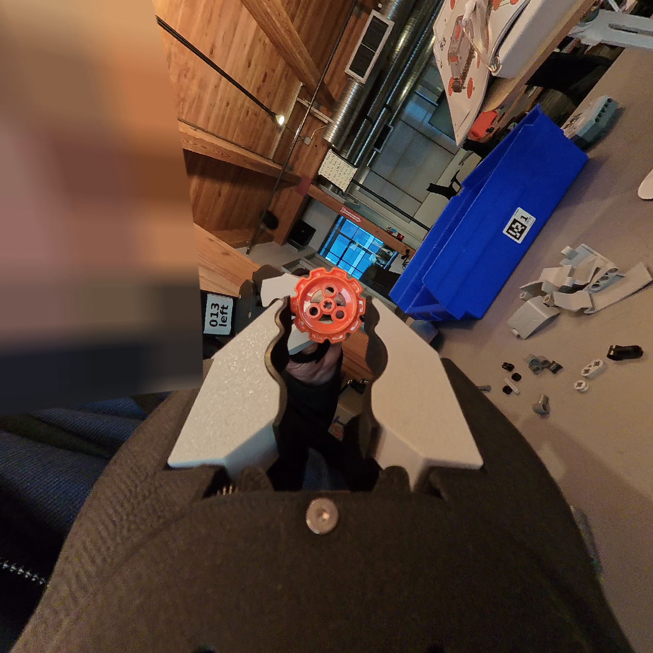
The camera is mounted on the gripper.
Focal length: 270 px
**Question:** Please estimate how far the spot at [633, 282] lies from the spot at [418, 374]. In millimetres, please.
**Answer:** 239 mm.

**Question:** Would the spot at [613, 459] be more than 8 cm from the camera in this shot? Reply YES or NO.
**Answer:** YES.

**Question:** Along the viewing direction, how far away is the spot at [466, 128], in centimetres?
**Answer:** 31.5 cm.

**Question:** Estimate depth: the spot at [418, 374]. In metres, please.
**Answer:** 0.086 m.

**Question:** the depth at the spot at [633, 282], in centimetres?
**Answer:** 20.6 cm.

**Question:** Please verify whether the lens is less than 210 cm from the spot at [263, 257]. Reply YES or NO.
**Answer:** NO.

